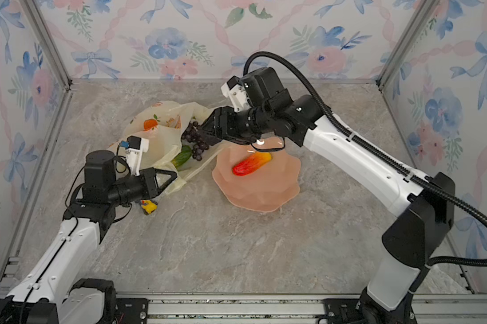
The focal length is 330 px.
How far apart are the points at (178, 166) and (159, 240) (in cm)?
21.9
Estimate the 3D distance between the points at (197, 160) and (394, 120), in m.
0.745
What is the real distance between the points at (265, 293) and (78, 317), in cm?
44.2
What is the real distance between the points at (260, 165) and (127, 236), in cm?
42.1
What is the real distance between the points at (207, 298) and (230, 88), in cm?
50.3
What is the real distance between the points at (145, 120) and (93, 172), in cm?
39.1
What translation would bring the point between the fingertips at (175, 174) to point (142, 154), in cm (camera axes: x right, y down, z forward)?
-7.0, -5.5, -5.3
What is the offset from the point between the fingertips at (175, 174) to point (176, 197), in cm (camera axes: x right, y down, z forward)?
-0.9, 8.9, 13.3
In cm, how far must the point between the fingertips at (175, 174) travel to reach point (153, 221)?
18.2
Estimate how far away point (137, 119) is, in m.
1.006
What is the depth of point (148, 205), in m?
0.906
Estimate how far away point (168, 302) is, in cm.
78.8
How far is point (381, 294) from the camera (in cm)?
65.2
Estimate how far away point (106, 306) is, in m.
0.661
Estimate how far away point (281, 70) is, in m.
1.265
